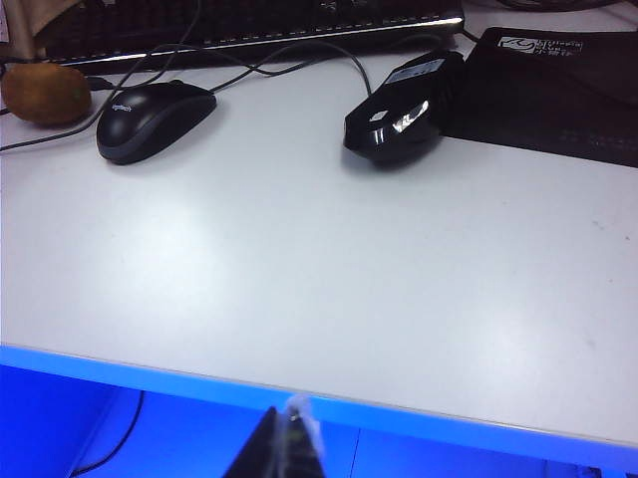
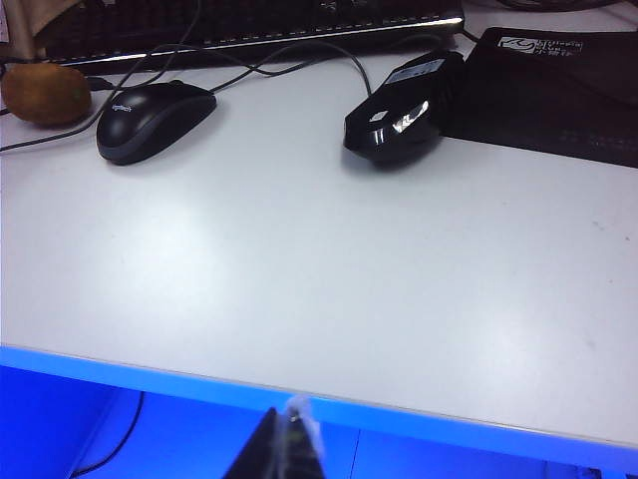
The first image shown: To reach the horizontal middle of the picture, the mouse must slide right.
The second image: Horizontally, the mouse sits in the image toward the left.
